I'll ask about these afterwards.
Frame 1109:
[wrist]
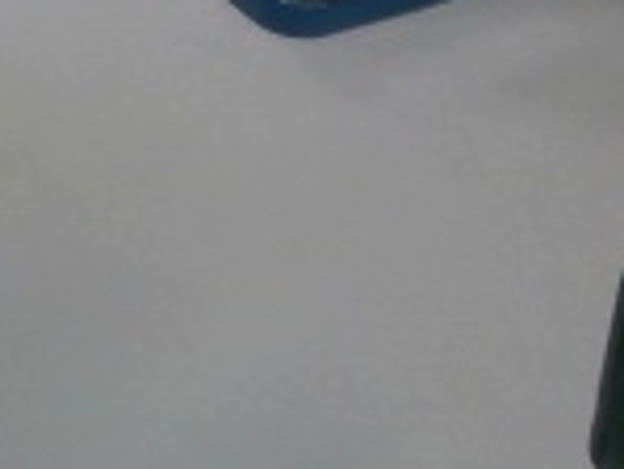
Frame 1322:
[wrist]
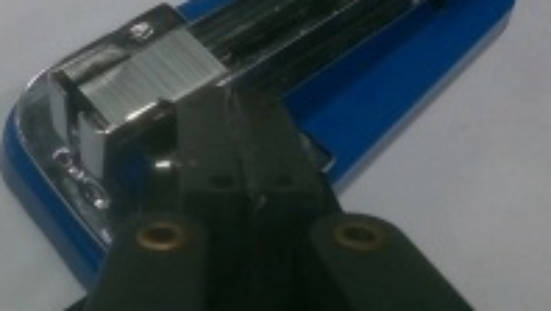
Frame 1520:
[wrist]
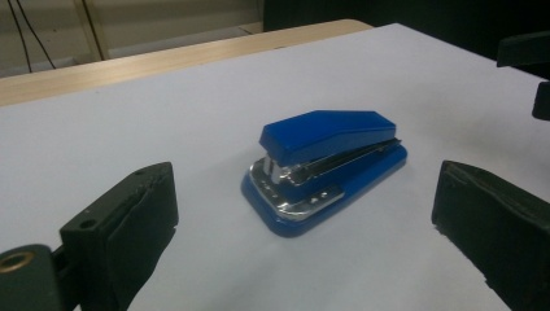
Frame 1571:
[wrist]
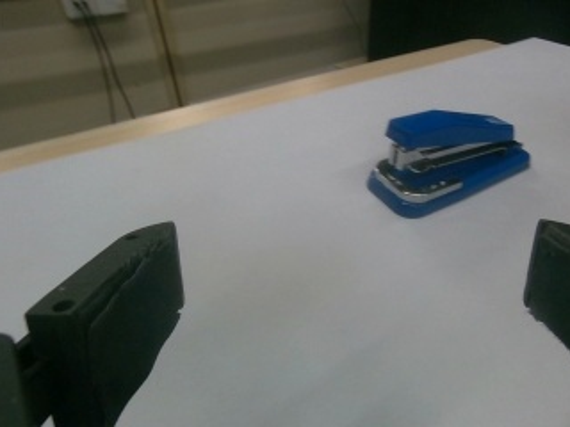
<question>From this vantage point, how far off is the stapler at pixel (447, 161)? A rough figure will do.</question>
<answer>0.27 m</answer>
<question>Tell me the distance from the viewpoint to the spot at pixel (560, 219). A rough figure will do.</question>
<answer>0.25 m</answer>
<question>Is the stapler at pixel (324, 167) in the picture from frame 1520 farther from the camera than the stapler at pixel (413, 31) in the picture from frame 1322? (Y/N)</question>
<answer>Y</answer>
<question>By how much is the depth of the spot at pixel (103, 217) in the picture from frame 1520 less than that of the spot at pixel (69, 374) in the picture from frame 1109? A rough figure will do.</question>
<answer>0.11 m</answer>
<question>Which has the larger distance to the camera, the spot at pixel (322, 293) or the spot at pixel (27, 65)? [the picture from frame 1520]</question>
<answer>the spot at pixel (27, 65)</answer>
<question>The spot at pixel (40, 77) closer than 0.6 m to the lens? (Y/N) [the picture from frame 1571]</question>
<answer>N</answer>
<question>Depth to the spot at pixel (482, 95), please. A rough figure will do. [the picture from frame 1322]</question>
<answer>0.16 m</answer>
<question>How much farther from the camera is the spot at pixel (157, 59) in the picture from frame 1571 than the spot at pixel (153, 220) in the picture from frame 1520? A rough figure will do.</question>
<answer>1.29 m</answer>
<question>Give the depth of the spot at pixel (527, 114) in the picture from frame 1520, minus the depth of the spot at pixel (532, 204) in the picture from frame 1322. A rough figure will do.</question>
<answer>0.17 m</answer>
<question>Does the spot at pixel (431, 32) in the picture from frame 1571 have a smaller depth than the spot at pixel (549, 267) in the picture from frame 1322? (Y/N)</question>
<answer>N</answer>
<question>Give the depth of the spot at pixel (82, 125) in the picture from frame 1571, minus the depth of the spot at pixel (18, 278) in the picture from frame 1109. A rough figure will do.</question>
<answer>1.15 m</answer>
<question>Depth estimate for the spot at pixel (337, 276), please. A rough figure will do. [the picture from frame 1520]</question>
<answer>0.16 m</answer>
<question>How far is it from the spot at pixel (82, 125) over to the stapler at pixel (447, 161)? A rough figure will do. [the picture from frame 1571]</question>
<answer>1.35 m</answer>
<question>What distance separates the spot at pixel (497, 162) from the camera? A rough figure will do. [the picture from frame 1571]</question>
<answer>0.29 m</answer>
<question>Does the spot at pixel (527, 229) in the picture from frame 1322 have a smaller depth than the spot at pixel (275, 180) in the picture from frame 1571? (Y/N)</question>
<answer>Y</answer>
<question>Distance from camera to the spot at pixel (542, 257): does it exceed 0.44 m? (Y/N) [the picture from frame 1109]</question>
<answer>N</answer>
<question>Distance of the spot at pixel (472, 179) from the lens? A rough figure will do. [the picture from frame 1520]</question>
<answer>0.08 m</answer>
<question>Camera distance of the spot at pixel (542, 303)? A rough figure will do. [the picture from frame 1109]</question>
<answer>0.22 m</answer>
